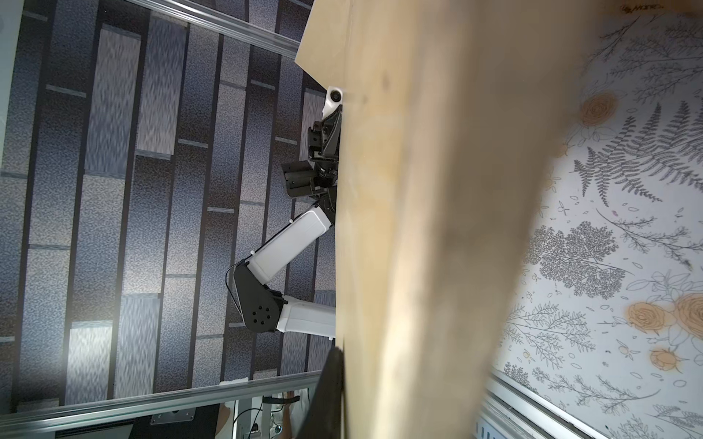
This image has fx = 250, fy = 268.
**Question:** When you look at this picture and think about how far things are from the camera, which would you say is nearer, the point at 571,397 or the point at 308,381?
**Answer:** the point at 571,397

**Question:** camera to the point at 565,142 distance pls
**Answer:** roughly 34.5 centimetres

**Question:** Which has the larger distance to the camera, the point at 86,122 or the point at 376,351?
**Answer:** the point at 86,122

**Question:** Which of the point at 599,189 and the point at 244,36 is at the greater distance from the camera?
**Answer:** the point at 244,36

